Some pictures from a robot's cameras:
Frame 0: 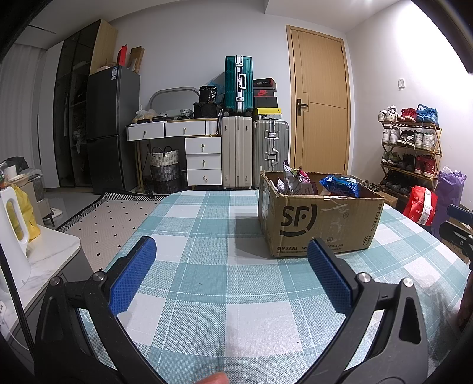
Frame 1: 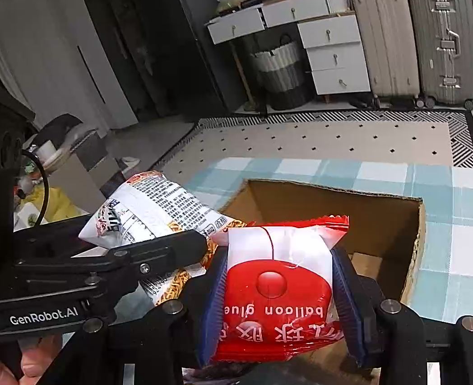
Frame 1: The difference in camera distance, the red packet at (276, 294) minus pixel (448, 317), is -0.12 m.
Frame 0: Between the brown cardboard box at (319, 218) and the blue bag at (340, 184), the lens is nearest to the brown cardboard box.
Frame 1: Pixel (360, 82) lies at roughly 1.70 m from the camera.
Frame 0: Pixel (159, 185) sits 2.08 m from the camera.
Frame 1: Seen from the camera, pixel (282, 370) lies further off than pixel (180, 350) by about 0.19 m.
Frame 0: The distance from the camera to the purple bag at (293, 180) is 0.36 m.
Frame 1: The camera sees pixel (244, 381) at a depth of 0.26 m.
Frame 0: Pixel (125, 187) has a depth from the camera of 1.95 m.
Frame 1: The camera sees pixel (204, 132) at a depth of 2.38 m.
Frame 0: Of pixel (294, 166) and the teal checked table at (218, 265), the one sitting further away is pixel (294, 166).
